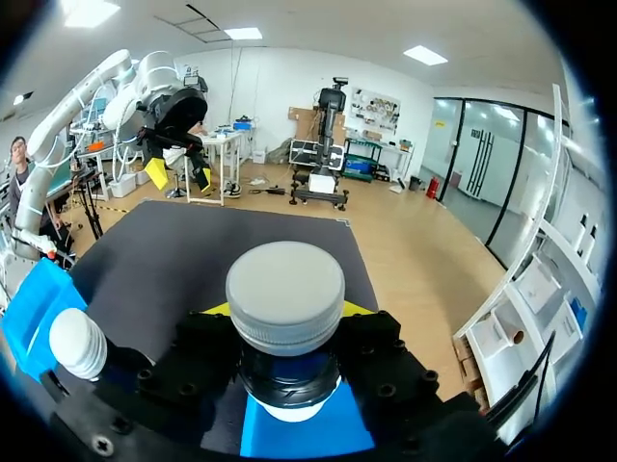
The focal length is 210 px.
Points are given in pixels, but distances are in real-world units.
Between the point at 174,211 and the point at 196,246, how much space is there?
19.7 centimetres

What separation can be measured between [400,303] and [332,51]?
13.846 ft

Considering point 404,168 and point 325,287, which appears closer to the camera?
point 325,287

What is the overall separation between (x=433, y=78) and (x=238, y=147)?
4.11 meters

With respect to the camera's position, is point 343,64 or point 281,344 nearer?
point 281,344

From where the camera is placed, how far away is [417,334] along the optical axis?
1.02 m

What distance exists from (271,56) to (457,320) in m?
4.76

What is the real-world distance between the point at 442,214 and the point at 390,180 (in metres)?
1.35

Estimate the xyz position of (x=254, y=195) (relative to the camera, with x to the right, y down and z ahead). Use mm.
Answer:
(-532, -362, 2495)

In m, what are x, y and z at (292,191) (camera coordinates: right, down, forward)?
(-0.048, -0.395, 2.369)

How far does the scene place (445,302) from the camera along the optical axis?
1247mm

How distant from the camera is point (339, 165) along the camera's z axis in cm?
336.3

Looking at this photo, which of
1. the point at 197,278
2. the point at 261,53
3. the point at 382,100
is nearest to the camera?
the point at 197,278

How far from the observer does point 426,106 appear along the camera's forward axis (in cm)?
324.7

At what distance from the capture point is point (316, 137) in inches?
132.52

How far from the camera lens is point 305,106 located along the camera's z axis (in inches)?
137.04

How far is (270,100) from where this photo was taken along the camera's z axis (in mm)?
3418

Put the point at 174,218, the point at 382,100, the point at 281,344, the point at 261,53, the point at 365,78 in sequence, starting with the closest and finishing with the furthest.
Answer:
the point at 281,344, the point at 174,218, the point at 261,53, the point at 365,78, the point at 382,100

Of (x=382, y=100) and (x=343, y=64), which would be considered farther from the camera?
(x=382, y=100)

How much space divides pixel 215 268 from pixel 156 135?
0.878 ft

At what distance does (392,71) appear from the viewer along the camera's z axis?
9.717ft

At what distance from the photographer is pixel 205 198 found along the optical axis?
2.27 m

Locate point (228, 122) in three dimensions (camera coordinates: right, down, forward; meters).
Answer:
(-1.382, -2.089, 3.630)
